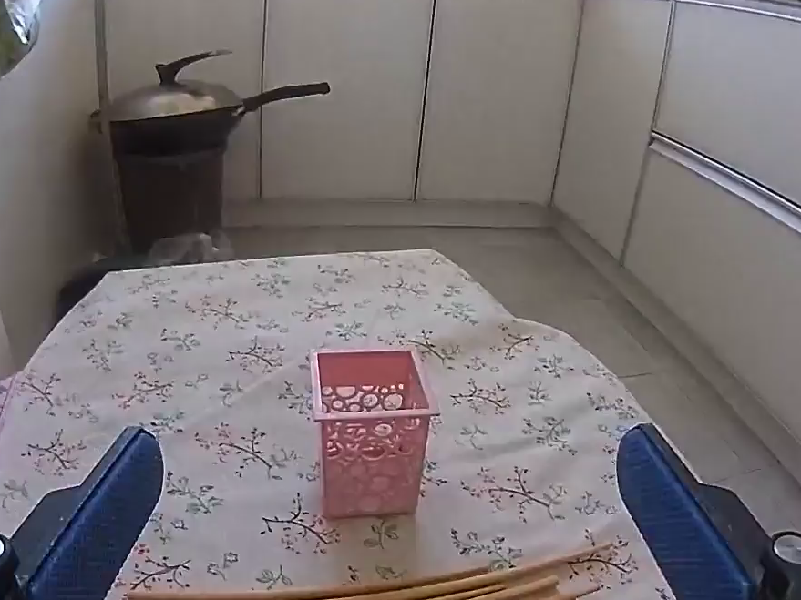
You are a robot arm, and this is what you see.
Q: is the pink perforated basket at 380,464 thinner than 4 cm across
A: no
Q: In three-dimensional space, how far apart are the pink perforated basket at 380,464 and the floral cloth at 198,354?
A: 250 mm
